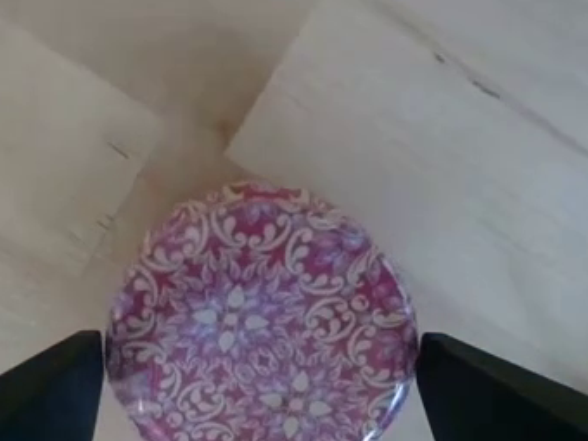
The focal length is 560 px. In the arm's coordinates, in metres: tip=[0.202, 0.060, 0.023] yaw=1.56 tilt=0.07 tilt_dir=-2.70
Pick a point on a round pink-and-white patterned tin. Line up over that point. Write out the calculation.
Round pink-and-white patterned tin: at (262, 334)
Going straight down, the gripper lands at: (267, 355)
Gap right in the image ≈ -0.002 m
Gap up in the image ≈ 0.009 m
Image right, in the arm's axes = (cos(yaw), sin(yaw)) = (cos(1.56), sin(1.56)) = (0.011, 1.000)
Image up, in the arm's axes = (-sin(yaw), cos(yaw)) = (-1.000, 0.011)
Move = gap right × image right + gap up × image up = -0.002 × (0.011, 1.000) + 0.009 × (-1.000, 0.011) = (-0.009, -0.002) m
New position = tip + move = (0.202, 0.060) + (-0.009, -0.002) = (0.193, 0.058) m
Distance to move = √((-0.009)² + (-0.002)²) = 0.009 m
Lined up before the move (within 0.02 m)? 0.009 < 0.02, so yes
